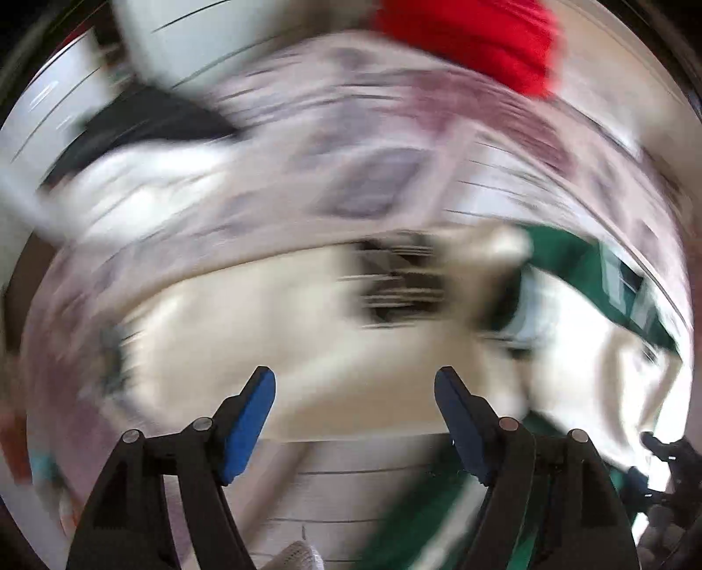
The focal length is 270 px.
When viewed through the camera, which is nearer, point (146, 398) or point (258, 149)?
point (146, 398)

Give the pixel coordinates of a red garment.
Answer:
[474, 39]

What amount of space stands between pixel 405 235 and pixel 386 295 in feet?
0.247

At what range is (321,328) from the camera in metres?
0.250

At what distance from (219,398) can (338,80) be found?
574 mm

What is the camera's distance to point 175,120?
230mm

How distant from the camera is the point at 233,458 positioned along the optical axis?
6.5cm

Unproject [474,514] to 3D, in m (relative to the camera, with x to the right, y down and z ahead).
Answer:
(0.114, 0.209, 0.176)

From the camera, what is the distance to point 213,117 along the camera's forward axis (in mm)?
278

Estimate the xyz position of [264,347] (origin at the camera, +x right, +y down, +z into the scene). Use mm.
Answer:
(-86, 48, 241)

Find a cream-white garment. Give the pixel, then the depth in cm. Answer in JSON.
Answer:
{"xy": [246, 316], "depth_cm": 25.1}

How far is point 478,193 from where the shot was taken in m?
0.319

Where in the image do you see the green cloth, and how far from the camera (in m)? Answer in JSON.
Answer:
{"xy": [583, 272], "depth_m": 0.275}

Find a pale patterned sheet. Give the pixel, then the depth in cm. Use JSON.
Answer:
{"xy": [351, 145], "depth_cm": 33.9}

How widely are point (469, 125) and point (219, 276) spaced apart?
46.5cm

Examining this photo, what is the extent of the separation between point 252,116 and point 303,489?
0.530m

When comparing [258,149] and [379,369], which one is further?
[258,149]

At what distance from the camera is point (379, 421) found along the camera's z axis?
21.7 centimetres

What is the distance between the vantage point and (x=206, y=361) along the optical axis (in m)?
0.233

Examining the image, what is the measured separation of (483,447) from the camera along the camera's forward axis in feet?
0.213

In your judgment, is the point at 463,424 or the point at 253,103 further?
the point at 253,103
